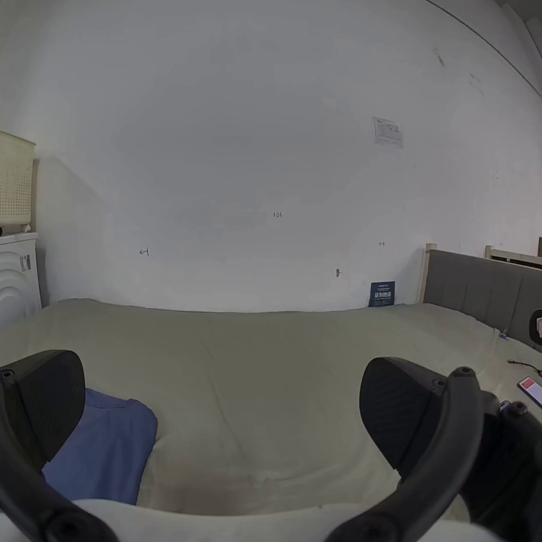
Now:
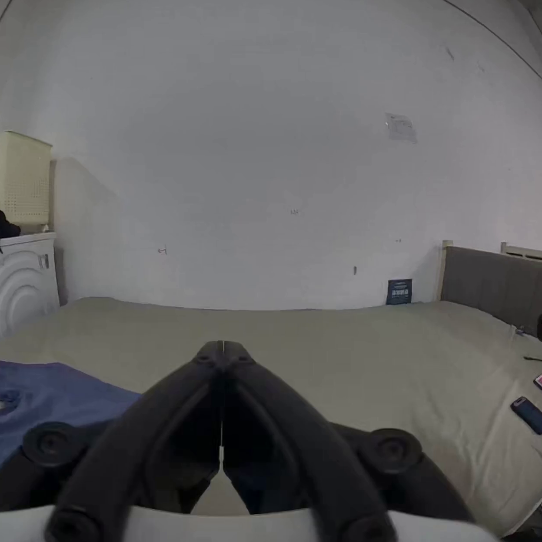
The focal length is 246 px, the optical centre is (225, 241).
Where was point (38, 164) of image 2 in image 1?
[21, 162]
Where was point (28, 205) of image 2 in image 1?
[10, 205]
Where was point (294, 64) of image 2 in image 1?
[281, 66]
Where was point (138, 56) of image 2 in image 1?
[125, 54]
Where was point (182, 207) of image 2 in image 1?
[165, 208]
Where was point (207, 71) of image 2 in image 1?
[194, 70]
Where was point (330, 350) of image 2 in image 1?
[312, 354]
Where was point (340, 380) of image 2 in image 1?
[321, 385]
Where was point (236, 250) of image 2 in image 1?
[218, 252]
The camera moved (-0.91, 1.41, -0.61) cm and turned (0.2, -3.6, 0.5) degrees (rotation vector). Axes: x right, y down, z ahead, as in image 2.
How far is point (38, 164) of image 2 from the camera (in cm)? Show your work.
Same point in image 1: (21, 162)
Lens distortion: too large to triangulate
Estimated depth ~ 100.1 cm
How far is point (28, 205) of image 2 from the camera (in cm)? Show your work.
Same point in image 1: (10, 205)
Lens distortion: too large to triangulate
Estimated depth ~ 95.0 cm
